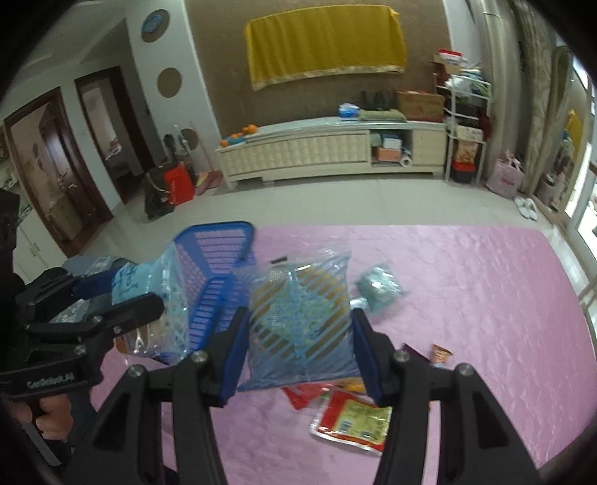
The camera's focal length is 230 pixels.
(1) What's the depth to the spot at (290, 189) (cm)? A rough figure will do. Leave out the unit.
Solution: 156
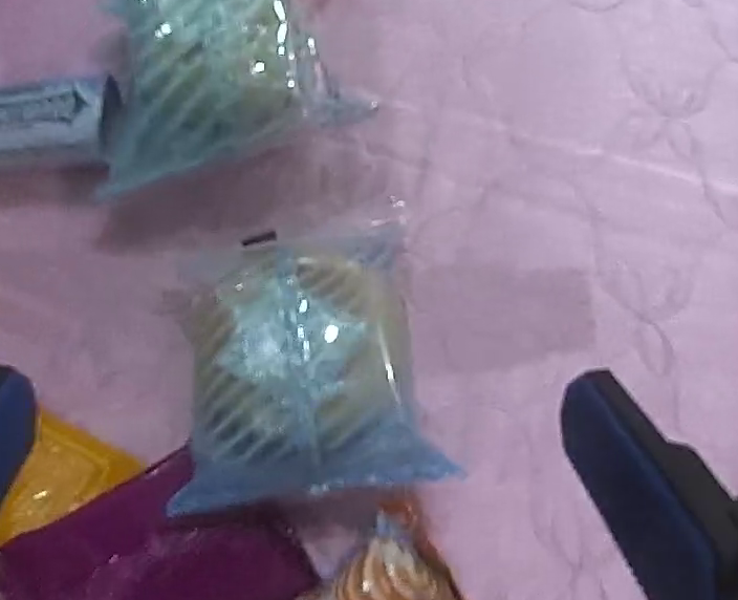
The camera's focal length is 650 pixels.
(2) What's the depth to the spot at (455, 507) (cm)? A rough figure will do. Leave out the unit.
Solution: 16
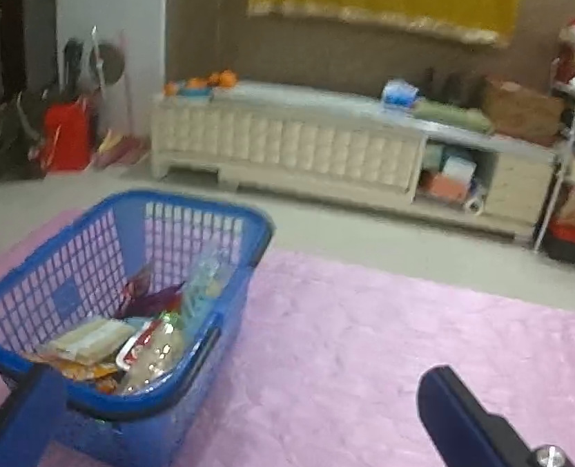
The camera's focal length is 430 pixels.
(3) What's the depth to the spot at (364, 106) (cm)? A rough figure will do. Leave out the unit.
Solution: 161
